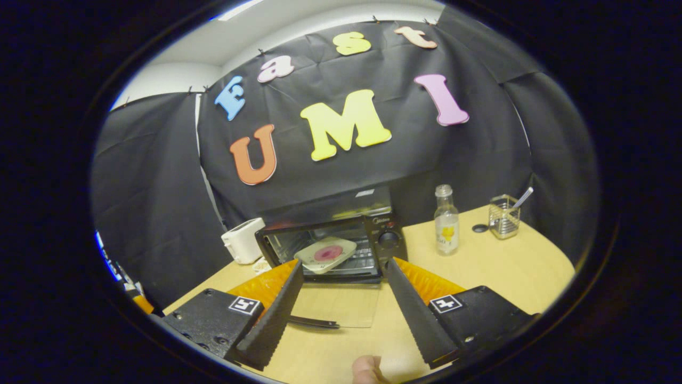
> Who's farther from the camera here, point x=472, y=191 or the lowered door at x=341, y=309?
point x=472, y=191
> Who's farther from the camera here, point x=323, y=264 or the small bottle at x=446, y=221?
point x=323, y=264
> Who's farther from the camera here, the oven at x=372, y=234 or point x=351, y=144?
point x=351, y=144
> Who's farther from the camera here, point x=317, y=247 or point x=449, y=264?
point x=317, y=247
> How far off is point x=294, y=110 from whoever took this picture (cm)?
about 68.8 centimetres
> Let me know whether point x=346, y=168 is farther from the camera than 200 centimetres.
nope
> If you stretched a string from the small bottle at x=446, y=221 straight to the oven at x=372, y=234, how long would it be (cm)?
about 19.1 centimetres
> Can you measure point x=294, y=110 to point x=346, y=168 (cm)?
about 40.1 centimetres
